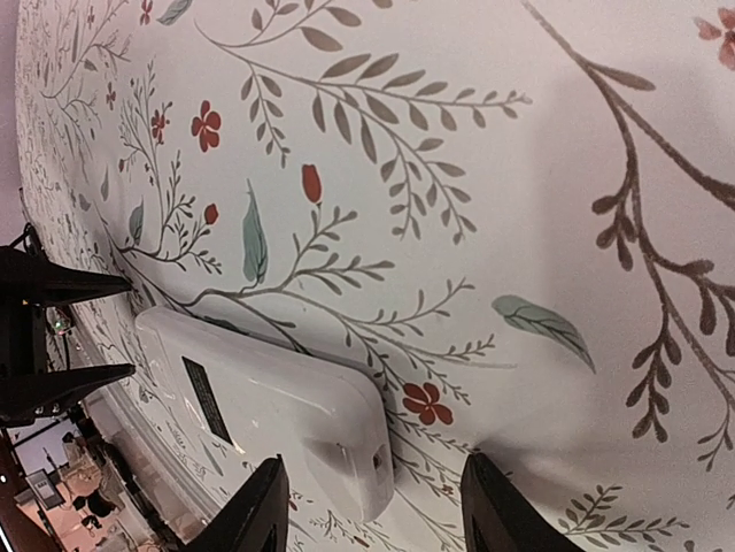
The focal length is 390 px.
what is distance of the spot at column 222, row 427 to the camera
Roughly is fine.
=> Close to 136mm.
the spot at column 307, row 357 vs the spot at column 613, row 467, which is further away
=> The spot at column 307, row 357.
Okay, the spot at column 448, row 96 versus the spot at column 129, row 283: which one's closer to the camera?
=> the spot at column 448, row 96
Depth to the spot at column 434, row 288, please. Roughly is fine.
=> Approximately 83mm.
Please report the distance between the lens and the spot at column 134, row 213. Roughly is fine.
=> I'd estimate 164mm.
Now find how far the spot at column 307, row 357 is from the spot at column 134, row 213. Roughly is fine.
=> Best guess: 122mm.
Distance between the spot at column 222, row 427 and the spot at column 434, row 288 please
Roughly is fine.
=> Approximately 104mm.
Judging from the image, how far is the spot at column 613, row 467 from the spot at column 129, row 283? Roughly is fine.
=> roughly 232mm
